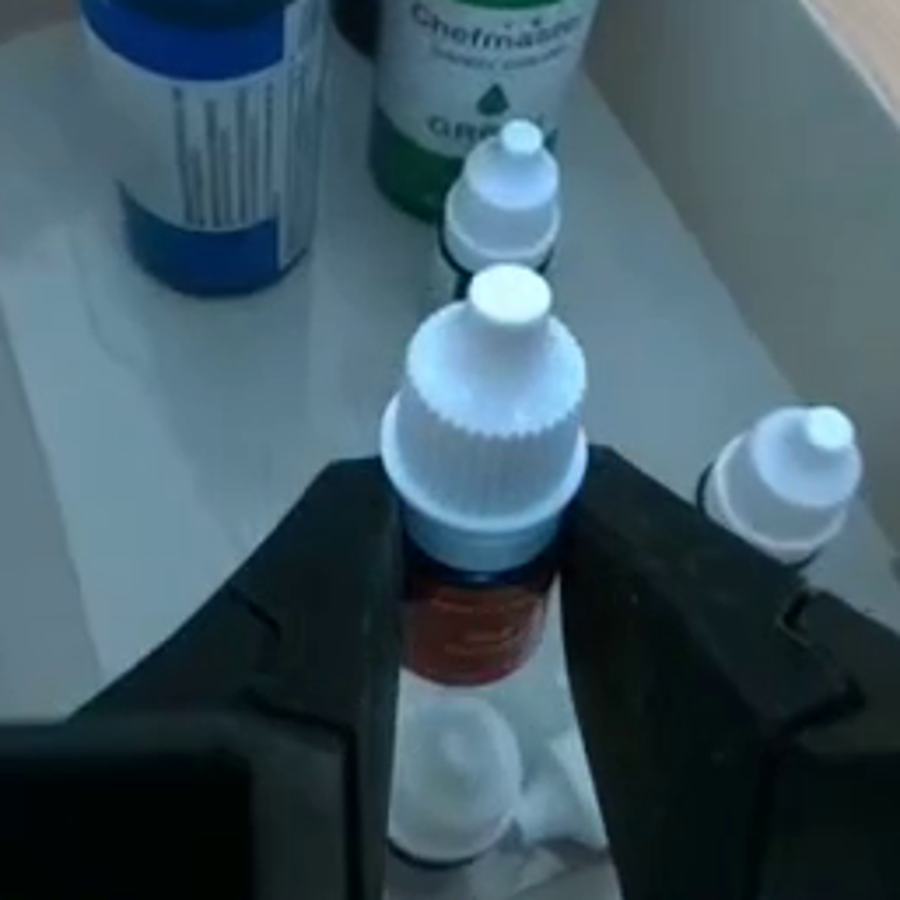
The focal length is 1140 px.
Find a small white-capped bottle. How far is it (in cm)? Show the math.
Position in the image: (495, 222)
Edge pixels: (442, 213), (558, 213)
Apparent size = 558 − 442 = 116 px
Actual size ≈ 1.7 cm
Distance from the camera = focal length × actual size / apparent size = 1140 × 1.7 / 116 = 16.7 cm
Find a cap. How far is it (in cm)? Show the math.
Position in the image: (481, 435)
Edge pixels: (383, 420), (579, 420)
Apparent size = 579 − 383 = 196 px
Actual size ≈ 1.6 cm
Distance from the camera = focal length × actual size / apparent size = 1140 × 1.6 / 196 = 9.3 cm
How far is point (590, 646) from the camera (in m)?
0.090
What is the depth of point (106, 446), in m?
0.190
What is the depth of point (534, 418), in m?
0.089
